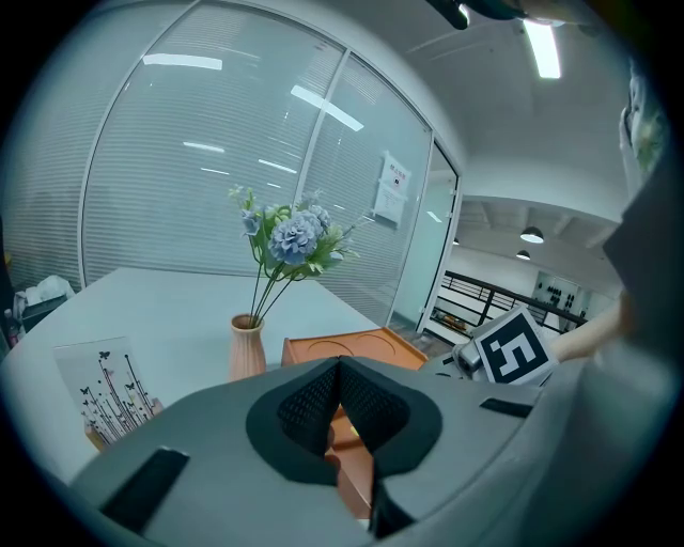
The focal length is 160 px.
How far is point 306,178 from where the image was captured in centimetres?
78.0

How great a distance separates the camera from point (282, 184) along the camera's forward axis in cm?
71.8

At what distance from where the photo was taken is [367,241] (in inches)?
46.04

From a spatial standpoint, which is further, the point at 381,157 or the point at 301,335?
the point at 381,157

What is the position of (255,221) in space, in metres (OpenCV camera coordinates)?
(-0.092, -0.055, 0.155)

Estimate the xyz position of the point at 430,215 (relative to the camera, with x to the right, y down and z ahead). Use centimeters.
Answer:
(105.8, -70.5, 174.7)

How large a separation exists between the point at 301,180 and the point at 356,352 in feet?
2.70

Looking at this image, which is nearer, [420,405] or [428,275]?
[420,405]

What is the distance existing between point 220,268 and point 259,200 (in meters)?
0.38

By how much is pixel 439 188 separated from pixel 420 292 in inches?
55.43

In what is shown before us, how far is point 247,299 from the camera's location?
1.695 feet

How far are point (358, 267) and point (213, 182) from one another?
1.02m

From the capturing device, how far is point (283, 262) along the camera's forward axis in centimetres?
16.6

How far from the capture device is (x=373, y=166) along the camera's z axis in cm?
99.7

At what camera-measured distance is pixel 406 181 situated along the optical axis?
1212 mm

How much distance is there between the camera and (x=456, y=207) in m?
1.94

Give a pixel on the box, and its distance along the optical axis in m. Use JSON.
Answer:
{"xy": [347, 349], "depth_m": 0.284}

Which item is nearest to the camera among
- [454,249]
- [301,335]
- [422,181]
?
[301,335]
